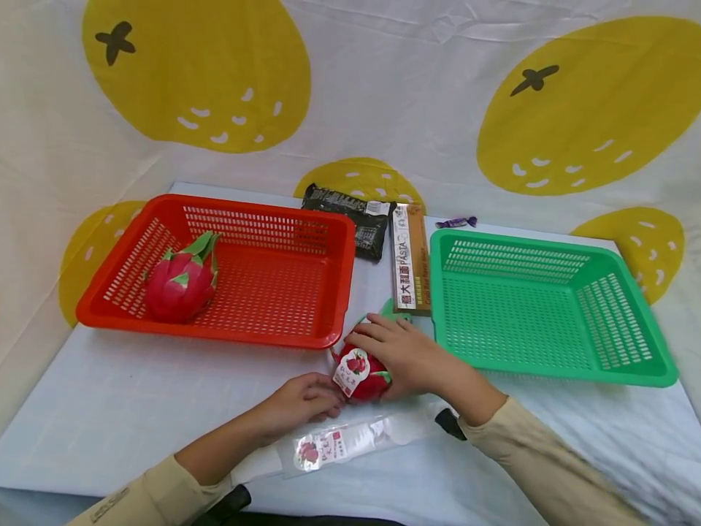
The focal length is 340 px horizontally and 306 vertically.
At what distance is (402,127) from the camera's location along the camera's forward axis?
60.0cm

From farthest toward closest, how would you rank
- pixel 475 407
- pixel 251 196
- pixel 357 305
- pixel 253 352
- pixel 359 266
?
pixel 251 196 > pixel 359 266 > pixel 357 305 > pixel 253 352 > pixel 475 407

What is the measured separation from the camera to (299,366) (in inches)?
20.95

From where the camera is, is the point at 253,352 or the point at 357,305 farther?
the point at 357,305

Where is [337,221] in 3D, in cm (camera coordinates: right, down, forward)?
(-2.1, -7.9, 57.4)

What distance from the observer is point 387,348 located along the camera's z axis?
42.8 centimetres

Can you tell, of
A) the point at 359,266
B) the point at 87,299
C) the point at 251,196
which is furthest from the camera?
the point at 251,196

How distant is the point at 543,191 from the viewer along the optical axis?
0.66 metres

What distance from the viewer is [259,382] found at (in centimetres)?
50.9

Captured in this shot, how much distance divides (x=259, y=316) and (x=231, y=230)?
0.19 metres

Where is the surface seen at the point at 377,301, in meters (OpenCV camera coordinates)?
(0.049, 0.078, 0.616)

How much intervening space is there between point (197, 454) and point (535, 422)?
14.05 inches

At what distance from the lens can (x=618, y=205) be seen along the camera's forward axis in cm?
66.7

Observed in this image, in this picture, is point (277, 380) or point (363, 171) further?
point (363, 171)

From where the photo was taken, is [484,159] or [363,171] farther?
[363,171]

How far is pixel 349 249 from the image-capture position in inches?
21.49

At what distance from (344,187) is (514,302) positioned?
0.43 metres

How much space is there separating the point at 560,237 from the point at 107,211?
892 mm

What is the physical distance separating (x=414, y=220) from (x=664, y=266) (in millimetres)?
502

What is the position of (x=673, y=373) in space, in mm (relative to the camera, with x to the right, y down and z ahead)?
(453, 172, 459)

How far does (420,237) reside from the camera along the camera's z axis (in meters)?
0.68

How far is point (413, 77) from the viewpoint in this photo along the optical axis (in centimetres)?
52.5

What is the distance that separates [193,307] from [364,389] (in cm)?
28.8
